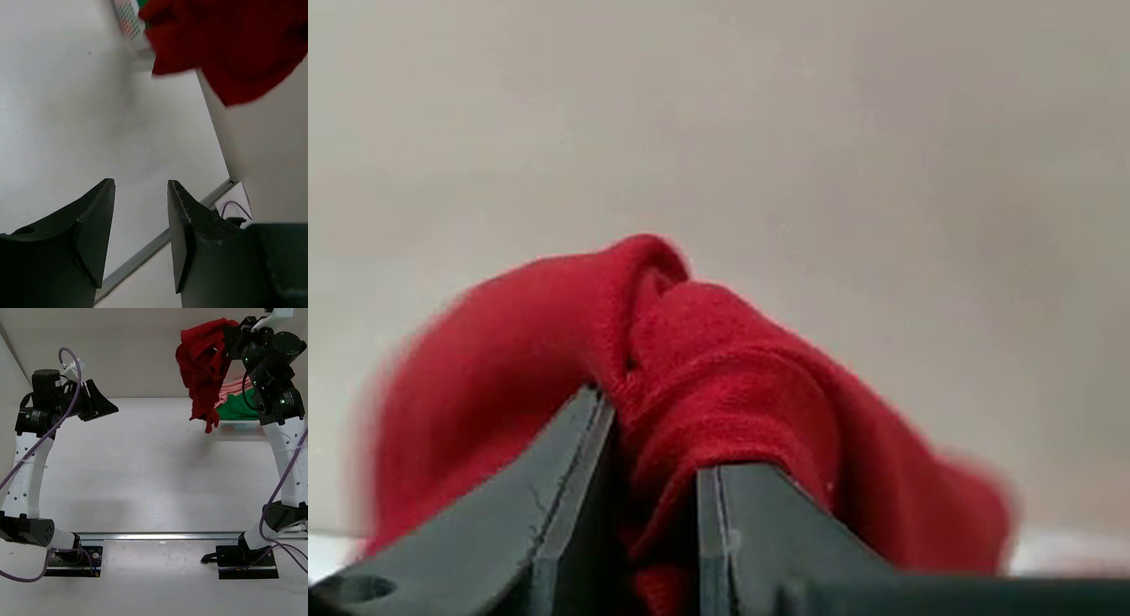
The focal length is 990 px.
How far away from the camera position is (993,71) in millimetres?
463

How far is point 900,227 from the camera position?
0.528 metres

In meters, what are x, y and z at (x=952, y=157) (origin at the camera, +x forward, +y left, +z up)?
(0.495, -0.117, 0.075)

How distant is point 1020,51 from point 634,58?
0.611ft

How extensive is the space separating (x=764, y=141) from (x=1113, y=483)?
0.318 metres

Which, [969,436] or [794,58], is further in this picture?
[969,436]

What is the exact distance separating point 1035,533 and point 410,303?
1.460 ft

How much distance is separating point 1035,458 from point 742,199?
0.256m

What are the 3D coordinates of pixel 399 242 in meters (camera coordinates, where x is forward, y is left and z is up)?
(0.608, 0.199, 0.041)

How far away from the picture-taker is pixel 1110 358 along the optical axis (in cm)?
55.5

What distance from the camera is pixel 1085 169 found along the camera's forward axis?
48.4 centimetres

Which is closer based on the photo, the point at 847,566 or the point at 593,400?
the point at 847,566

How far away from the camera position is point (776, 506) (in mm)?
98

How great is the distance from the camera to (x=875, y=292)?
0.560m

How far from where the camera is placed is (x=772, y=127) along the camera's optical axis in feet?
1.655

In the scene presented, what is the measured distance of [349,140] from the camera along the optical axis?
56.3cm

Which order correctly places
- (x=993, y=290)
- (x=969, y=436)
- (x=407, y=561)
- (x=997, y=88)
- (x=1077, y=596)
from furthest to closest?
(x=969, y=436) → (x=993, y=290) → (x=997, y=88) → (x=407, y=561) → (x=1077, y=596)

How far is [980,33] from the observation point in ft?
1.483

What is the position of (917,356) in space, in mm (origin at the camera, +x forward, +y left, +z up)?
(584, -117, -28)

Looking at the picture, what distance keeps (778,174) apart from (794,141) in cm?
2.2

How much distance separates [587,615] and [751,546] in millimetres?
31

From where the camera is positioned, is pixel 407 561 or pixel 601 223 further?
pixel 601 223

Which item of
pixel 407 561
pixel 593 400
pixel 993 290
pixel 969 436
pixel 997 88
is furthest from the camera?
pixel 969 436
